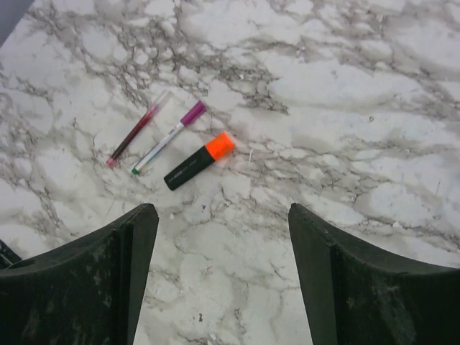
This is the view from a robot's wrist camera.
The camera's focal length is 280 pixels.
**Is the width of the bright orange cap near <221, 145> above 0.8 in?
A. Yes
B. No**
A.

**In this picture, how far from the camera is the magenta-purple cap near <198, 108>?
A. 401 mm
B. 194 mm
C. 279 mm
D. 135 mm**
A.

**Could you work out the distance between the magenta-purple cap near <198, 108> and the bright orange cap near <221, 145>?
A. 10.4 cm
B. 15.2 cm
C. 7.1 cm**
C.

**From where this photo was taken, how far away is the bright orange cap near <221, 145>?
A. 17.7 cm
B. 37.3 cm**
B.

